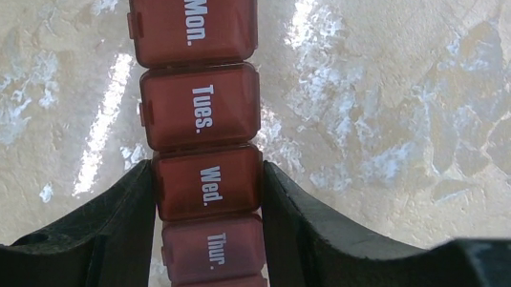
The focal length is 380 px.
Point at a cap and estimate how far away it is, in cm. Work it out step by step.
Pixel: (193, 19)
Endpoints: (129, 22), (256, 16)
Span in the image = √((256 - 129)² + (22 - 16)²) = 127 px
Real span ≈ 4.0 cm
Depth = focal length × real span / span in the image = 380 × 4.0 / 127 = 12.0 cm
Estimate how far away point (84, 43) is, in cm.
19.5
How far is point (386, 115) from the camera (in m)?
0.198
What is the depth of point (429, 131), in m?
0.198
